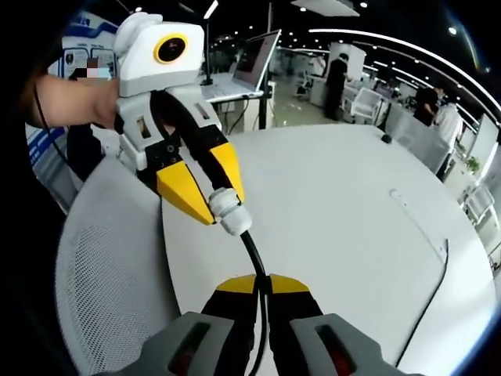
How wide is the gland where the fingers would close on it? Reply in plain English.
Somewhere near 0.7 inches.

